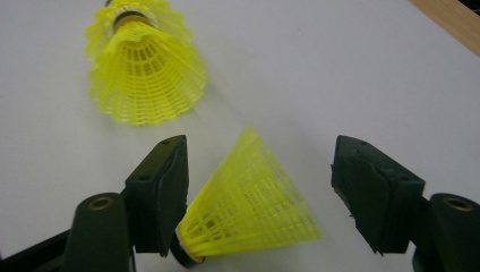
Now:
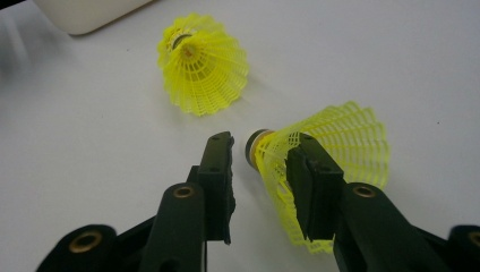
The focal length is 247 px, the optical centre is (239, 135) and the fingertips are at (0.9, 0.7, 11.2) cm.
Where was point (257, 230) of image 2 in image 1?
out of view
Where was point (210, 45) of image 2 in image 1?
[163, 36]
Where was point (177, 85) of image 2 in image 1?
[113, 79]
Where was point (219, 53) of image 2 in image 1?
[173, 49]
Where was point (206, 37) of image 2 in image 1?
[160, 24]
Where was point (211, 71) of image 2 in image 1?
[161, 67]
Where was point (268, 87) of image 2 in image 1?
[226, 100]
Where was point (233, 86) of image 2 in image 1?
[185, 94]
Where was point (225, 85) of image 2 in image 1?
[176, 90]
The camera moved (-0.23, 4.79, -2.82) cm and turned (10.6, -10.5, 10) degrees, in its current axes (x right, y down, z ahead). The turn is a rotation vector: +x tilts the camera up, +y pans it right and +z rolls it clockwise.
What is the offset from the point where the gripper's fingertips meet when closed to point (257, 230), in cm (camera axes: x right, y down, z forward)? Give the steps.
Match in image 1: out of view, so can't triangulate
Estimated depth: about 14.3 cm
Right of the camera = (x - centre x) * depth / focal length = (257 - 239) * 14.3 / 247 = 1.0 cm
Down from the camera = (y - centre y) * depth / focal length = (230 - 135) * 14.3 / 247 = 5.5 cm
Offset = (right, down, depth) - fingertips = (1.0, 5.5, 14.3) - (0.9, 0.7, 11.2) = (0.1, 4.8, 3.1) cm
Between the fingers? no
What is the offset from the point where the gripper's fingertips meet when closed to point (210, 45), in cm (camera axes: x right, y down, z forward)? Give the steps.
Match in image 1: (163, 36)
Lens distortion: small
With the camera's turn undone = (163, 36) rotated by (-10.6, 10.5, -10) degrees = (202, 98)
Shift in y = 98 - 45 = 53 px
Pixels from centre = 98 - 135 = -37 px
Depth = (focal length * move down - pixels from centre * move ahead) / shift = (247 * 4.79 - (-37) * (-2.82)) / 53 = (1183.13 - 104.34) / 53 = 1078.79 / 53 = 20.4 cm
Right of the camera = (x - centre x) * depth / focal length = (210 - 239) * 20.4 / 247 = -2.4 cm
Down from the camera = (y - centre y) * depth / focal length = (45 - 135) * 20.4 / 247 = -7.4 cm
Offset = (right, down, depth) - fingertips = (-2.4, -7.4, 20.4) - (0.9, 0.7, 11.2) = (-3.3, -8.1, 9.2) cm
Between the fingers? no
